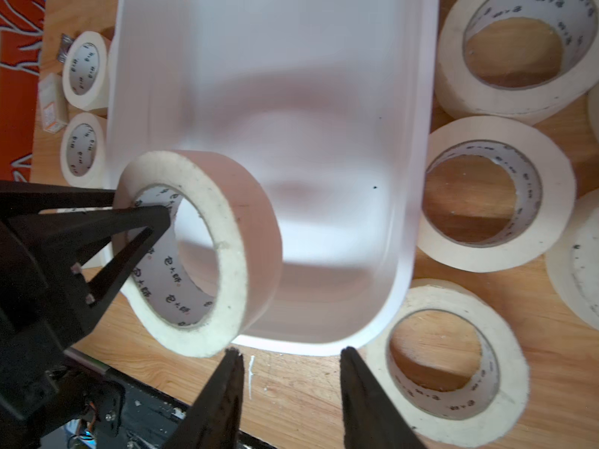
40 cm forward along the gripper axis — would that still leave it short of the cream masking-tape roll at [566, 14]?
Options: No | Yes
No

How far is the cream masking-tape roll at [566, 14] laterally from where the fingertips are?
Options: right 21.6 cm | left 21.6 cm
right 21.6 cm

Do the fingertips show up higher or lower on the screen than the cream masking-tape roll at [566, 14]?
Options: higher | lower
lower

